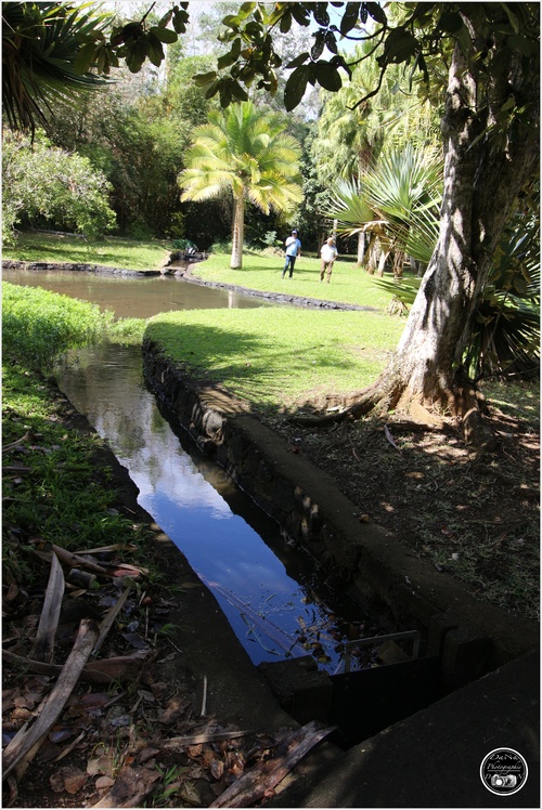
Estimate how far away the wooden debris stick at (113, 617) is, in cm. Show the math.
Opposite edges: (127, 586), (90, 654)
Actual size ≈ 35.8 cm
Size in pixels = √((127 - 90)² + (654 - 586)²) = 77 px
Focal length ≈ 670 px
Distance = focal length × actual size / size in pixels = 670 × 35.8 / 77 = 311.5 cm
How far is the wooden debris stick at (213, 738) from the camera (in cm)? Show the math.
Opposite edges: (161, 746), (252, 731)
Actual size ≈ 34.5 cm
Size in pixels = √((252 - 161)² + (746 - 731)²) = 92 px
Distance = focal length × actual size / size in pixels = 670 × 34.5 / 92 = 251.2 cm
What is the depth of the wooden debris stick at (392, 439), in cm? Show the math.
Opposite edges: (384, 425), (401, 454)
Actual size ≈ 29.1 cm
Size in pixels = √((401 - 384)² + (454 - 425)²) = 34 px
Distance = focal length × actual size / size in pixels = 670 × 29.1 / 34 = 573.4 cm
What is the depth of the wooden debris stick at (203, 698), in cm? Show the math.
Opposite edges: (206, 676), (202, 717)
Actual size ≈ 16.7 cm
Size in pixels = √((206 - 202)² + (717 - 676)²) = 41 px
Distance = focal length × actual size / size in pixels = 670 × 16.7 / 41 = 272.9 cm
